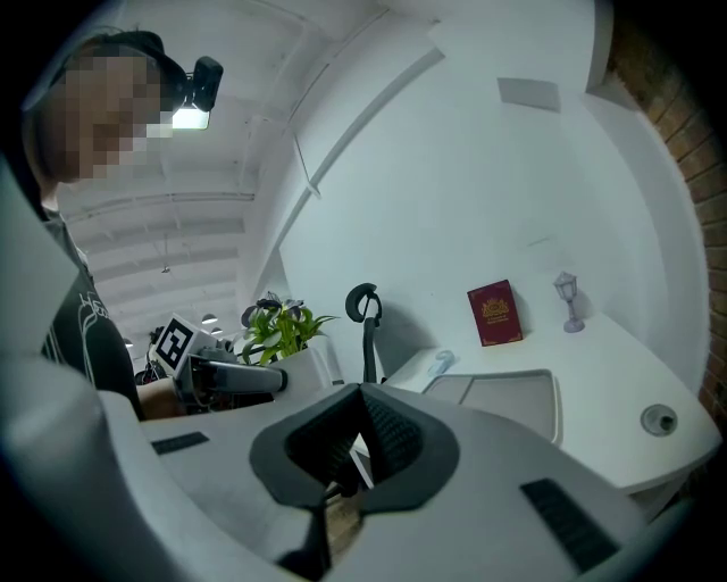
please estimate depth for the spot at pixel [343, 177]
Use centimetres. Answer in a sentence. The spot at pixel [343, 177] lies at roughly 99.1 cm from the camera.
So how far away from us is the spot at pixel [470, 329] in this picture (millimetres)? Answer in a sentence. The estimated depth of the spot at pixel [470, 329] from the camera is 642 mm.
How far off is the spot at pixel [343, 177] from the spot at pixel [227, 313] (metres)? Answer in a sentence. The direct distance between the spot at pixel [227, 313] and the spot at pixel [343, 177] works out to 6.064 m.
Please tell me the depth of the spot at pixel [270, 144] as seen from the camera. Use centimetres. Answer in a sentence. In this image, the depth of the spot at pixel [270, 144] is roughly 157.1 cm.
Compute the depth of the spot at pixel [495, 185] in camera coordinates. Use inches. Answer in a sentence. The spot at pixel [495, 185] is at a depth of 18.7 in.
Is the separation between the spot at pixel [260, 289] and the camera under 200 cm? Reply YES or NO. NO.
